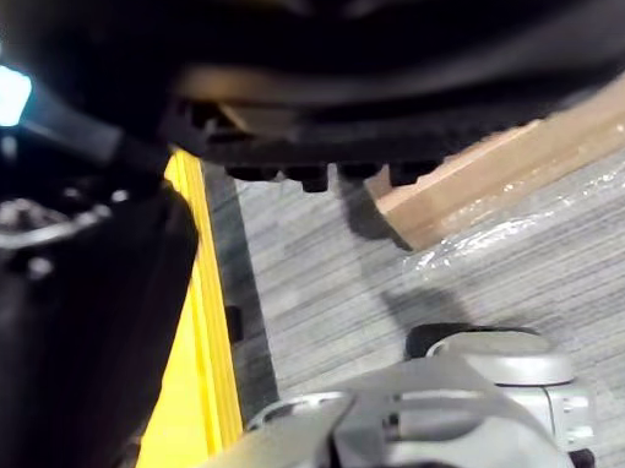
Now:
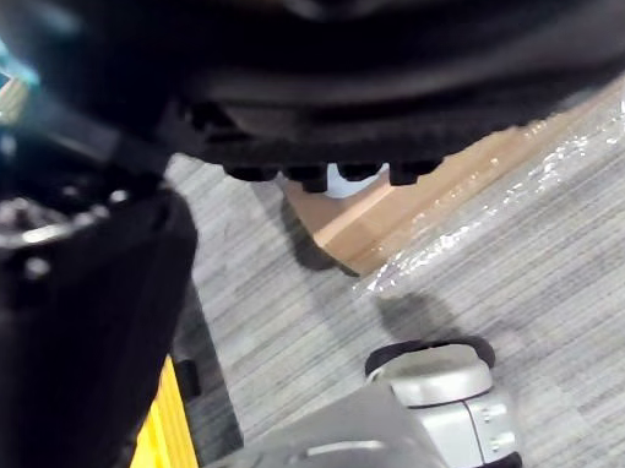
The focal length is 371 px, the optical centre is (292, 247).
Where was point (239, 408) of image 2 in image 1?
[276, 358]
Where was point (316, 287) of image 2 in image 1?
[366, 255]
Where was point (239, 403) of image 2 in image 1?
[277, 354]
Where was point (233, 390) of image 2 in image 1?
[272, 340]
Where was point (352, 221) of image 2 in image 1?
[418, 191]
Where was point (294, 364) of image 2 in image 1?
[333, 327]
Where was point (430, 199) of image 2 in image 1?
[503, 181]
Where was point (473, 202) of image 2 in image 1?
[548, 190]
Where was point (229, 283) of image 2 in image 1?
[280, 239]
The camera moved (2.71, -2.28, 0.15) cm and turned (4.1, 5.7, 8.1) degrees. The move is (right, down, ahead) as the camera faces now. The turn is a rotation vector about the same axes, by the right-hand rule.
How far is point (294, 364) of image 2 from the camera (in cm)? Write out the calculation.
Same point in image 1: (333, 327)
Lens distortion: small
Corrected for the turn = (333, 327) rotated by (-4.1, -5.7, -8.1) degrees = (309, 350)
Disparity in x = 309 − 294 = 15 px
Pixels from centre = 309 − 292 = 17 px
Depth = (focal length × move right − pixels from centre × move ahead) / disparity = (371 × 2.71 − 17 × 0.15) / 15 = (1005.41 − 2.55) / 15 = 1002.86 / 15 = 66.9 cm
